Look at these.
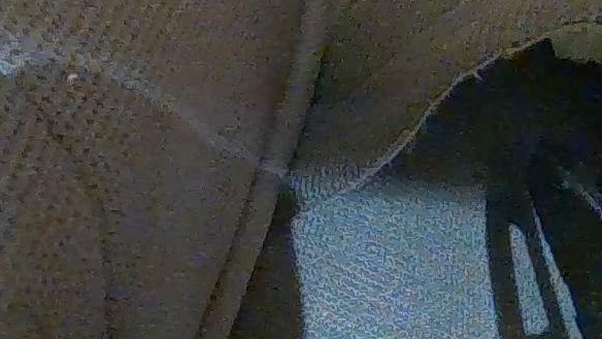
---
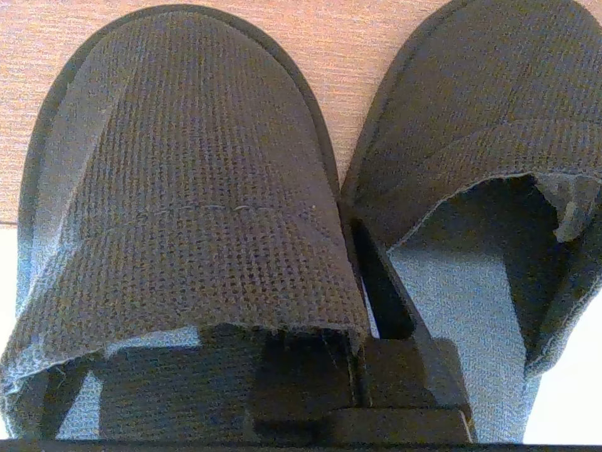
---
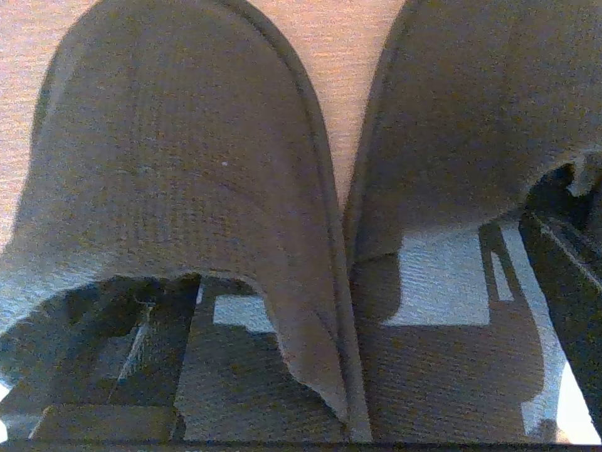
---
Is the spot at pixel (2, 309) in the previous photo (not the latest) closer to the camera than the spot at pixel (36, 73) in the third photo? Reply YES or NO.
YES
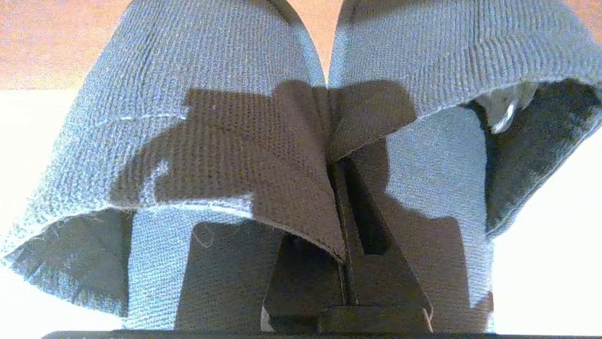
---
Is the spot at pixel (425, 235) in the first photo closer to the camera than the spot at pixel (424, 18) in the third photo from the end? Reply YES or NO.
YES
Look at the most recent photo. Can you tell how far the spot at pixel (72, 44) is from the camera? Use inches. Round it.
approx. 15 inches
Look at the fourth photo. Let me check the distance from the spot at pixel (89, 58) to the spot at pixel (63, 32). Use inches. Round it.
approx. 2 inches
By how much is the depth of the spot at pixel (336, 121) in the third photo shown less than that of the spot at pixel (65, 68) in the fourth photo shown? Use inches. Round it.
7 inches
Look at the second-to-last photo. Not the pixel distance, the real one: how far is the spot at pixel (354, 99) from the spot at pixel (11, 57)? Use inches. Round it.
approx. 6 inches
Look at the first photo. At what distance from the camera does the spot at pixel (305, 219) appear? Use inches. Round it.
approx. 4 inches
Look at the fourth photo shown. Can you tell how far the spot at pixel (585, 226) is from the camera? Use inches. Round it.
approx. 15 inches
